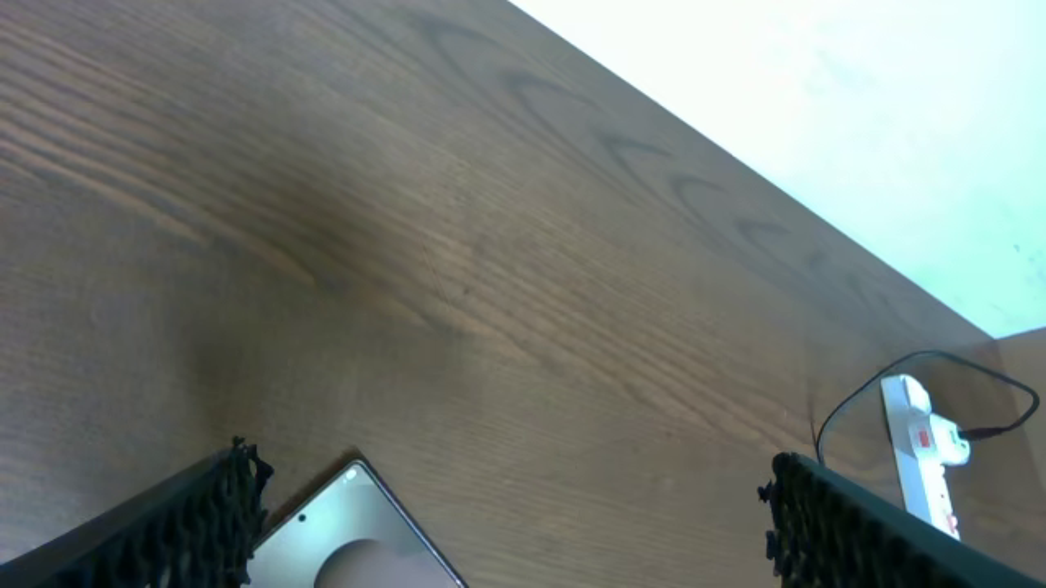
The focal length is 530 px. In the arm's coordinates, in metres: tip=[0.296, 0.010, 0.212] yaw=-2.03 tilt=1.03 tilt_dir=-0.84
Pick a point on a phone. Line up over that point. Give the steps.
Phone: pixel (350, 541)
Going straight down, the gripper lands at: (283, 526)
Gap right in the image ≈ 0.034 m
Gap up in the image ≈ -0.006 m
Image right, in the arm's axes = (cos(yaw), sin(yaw)) = (cos(-2.03), sin(-2.03)) = (-0.443, -0.896)
Image up, in the arm's axes = (-sin(yaw), cos(yaw)) = (0.896, -0.443)
Move = gap right · image right + gap up · image up = 0.034 · (-0.443, -0.896) + (-0.006) · (0.896, -0.443) = (-0.020, -0.028) m
Goal = tip + move = (0.296, 0.010) + (-0.020, -0.028) = (0.276, -0.018) m
Distance to move = √((-0.020)² + (-0.028)²) = 0.034 m
Lined up to begin with (within 0.02 m)? 0.034 ≥ 0.02, so no
